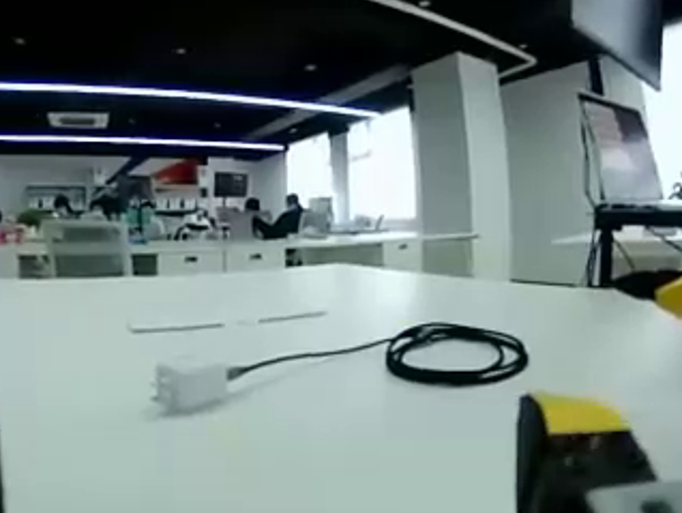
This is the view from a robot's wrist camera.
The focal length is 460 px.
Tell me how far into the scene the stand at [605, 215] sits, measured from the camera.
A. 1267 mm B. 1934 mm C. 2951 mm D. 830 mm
D
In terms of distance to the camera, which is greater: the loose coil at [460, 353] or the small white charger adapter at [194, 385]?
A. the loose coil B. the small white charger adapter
A
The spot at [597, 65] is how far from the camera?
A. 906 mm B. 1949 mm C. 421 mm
A
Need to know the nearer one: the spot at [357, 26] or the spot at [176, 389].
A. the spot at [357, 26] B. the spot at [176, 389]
B
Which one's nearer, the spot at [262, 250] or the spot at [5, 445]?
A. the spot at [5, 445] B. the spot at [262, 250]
A
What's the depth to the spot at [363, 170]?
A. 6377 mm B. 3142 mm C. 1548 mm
A
